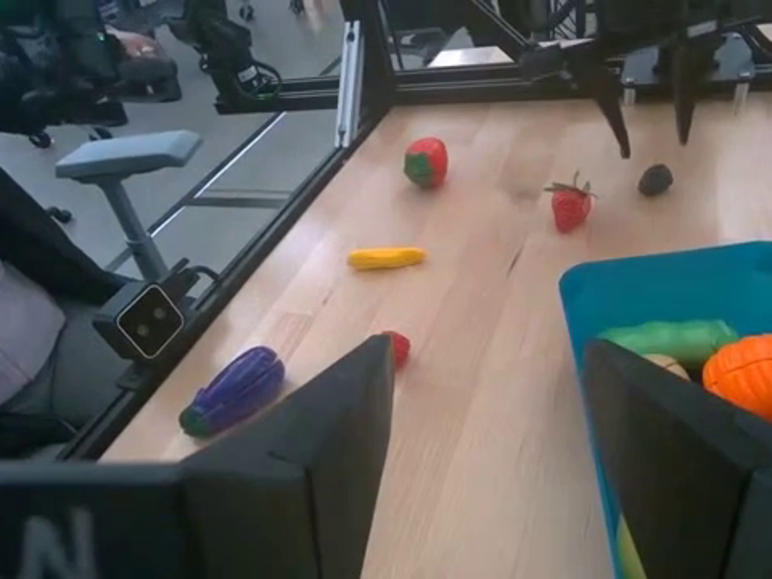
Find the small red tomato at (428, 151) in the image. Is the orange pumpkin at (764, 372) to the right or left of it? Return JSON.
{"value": "right"}

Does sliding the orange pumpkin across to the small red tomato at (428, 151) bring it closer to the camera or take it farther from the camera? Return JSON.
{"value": "farther"}

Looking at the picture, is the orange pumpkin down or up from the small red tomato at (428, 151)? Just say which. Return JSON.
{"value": "down"}

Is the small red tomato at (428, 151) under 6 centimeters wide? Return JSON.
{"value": true}

